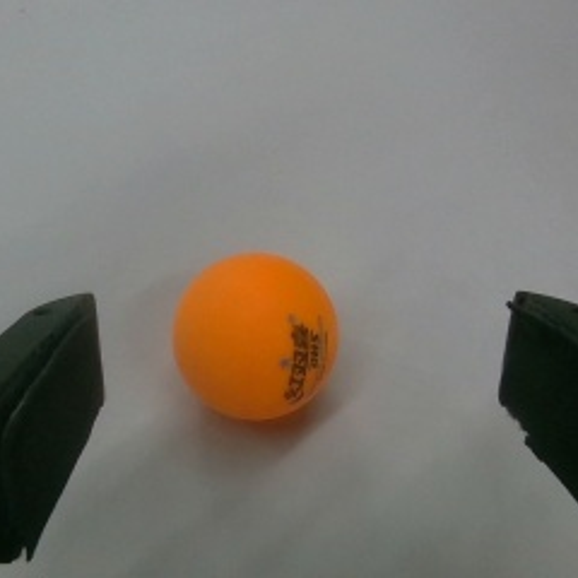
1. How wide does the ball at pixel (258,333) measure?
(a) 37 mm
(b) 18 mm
(a) 37 mm
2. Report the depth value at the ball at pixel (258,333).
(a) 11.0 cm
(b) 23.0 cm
(a) 11.0 cm
